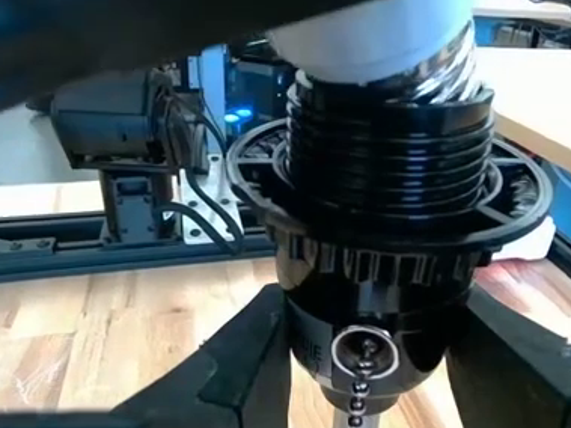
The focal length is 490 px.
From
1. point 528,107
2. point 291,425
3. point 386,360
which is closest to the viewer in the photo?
point 386,360

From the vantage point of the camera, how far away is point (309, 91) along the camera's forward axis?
7.3 centimetres

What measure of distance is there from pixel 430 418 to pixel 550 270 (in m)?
0.199

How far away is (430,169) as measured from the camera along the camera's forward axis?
0.231 ft

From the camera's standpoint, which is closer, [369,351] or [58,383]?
[369,351]

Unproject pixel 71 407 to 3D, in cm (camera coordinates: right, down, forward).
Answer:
(-11.7, 10.7, 27.7)

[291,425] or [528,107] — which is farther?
[528,107]

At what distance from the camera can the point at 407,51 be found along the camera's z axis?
0.064 metres

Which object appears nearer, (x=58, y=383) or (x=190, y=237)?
(x=58, y=383)

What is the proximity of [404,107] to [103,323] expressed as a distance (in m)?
0.318

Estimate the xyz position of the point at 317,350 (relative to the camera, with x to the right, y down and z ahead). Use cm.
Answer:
(0.6, 2.5, 8.7)

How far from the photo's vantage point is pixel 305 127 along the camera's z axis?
0.074 metres

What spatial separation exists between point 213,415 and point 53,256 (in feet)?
1.209

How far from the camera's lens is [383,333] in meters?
0.081

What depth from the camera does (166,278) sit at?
0.385 metres

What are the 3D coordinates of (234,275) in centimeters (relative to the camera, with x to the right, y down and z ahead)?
(-3.9, 4.8, 38.9)

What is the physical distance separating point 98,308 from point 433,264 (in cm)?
32.5

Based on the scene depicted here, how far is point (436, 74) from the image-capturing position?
0.067 m

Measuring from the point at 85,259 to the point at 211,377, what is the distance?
1.151 ft

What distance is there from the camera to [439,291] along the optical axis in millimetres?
80

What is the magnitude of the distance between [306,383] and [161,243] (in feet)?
0.561

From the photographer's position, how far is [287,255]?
0.084 meters

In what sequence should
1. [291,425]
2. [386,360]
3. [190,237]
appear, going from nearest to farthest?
[386,360]
[291,425]
[190,237]
